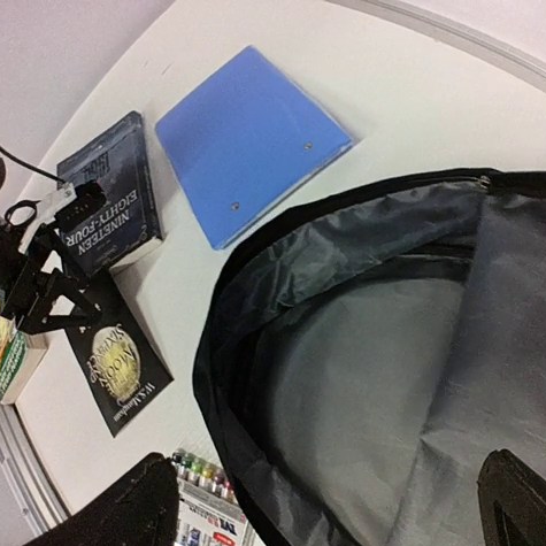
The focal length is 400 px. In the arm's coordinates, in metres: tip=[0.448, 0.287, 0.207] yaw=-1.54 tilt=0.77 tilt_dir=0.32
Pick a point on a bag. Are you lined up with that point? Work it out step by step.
Bag: pixel (413, 327)
Going straight down, the gripper lands at: (405, 415)
Gap right in the image ≈ 0.007 m
Gap up in the image ≈ 0.066 m
Image right, in the arm's axes = (cos(yaw), sin(yaw)) = (cos(-1.54), sin(-1.54)) = (0.031, -1.000)
Image up, in the arm's axes = (-sin(yaw), cos(yaw)) = (1.000, 0.031)
Move = gap right × image right + gap up × image up = 0.007 × (0.031, -1.000) + 0.066 × (1.000, 0.031) = (0.066, -0.005) m
Goal = tip + move = (0.448, 0.287) + (0.066, -0.005) = (0.514, 0.282) m
Length of the move = √(0.066² + (-0.005)²) = 0.066 m
Lined up (within 0.02 m)? 0.066 ≥ 0.02, so no
